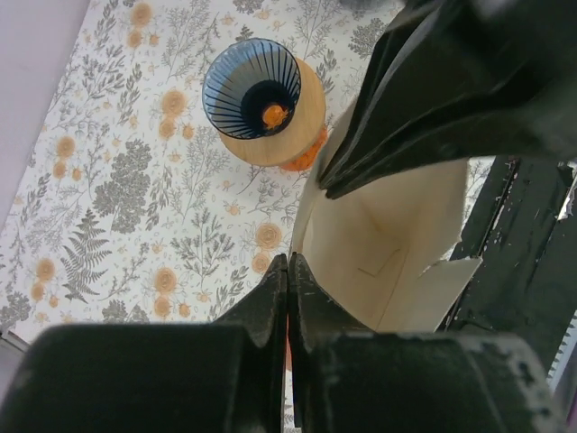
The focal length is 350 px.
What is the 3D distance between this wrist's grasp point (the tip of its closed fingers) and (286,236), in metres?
0.35

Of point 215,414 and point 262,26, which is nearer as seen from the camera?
point 215,414

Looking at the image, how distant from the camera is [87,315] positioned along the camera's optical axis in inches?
22.77

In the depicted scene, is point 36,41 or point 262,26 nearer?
point 262,26

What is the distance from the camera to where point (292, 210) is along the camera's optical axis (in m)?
0.50

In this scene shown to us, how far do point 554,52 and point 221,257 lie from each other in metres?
0.49

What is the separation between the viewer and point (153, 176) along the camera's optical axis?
562 millimetres

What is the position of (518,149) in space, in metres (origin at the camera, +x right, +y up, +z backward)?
(0.064, 0.019, -0.100)

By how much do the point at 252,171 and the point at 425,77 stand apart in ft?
1.42

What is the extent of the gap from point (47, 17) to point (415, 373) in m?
0.76

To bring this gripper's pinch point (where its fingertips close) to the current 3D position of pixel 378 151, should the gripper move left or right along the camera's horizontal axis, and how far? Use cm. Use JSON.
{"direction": "right", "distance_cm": 3.6}

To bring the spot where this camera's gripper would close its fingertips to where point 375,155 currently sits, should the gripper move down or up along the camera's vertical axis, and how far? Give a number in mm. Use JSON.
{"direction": "up", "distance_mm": 45}

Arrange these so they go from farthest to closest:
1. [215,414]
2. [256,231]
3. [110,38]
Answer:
[110,38] → [256,231] → [215,414]

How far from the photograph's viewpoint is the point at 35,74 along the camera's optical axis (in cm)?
58.9

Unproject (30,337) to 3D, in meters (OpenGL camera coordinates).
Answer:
(-0.457, -0.209, -0.606)

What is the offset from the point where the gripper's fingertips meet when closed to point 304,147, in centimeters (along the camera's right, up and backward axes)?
(1.2, 9.0, -20.5)

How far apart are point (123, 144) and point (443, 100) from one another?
58.5cm

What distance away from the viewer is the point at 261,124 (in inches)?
15.26

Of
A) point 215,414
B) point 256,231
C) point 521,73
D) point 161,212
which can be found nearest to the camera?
point 215,414

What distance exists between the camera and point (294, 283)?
110 millimetres

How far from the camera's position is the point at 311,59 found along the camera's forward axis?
0.51m

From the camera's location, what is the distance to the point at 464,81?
9.1 centimetres

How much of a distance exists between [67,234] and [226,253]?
29.9cm

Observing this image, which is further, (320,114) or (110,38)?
(110,38)

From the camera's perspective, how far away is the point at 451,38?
0.274 ft

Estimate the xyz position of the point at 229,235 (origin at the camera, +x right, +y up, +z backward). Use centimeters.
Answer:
(-9.5, -2.7, -52.3)

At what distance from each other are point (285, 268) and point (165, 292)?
1.542 feet
